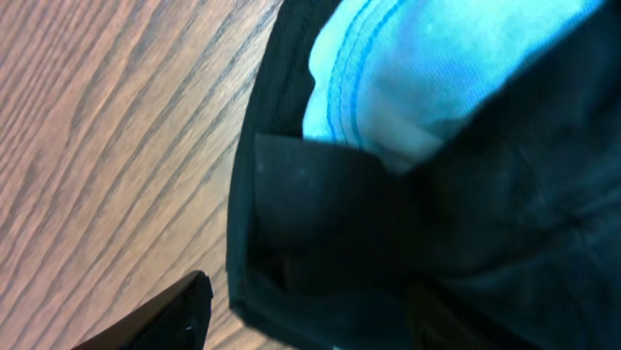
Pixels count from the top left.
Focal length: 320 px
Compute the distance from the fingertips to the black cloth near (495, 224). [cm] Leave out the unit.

6.1

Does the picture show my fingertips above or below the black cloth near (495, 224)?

below

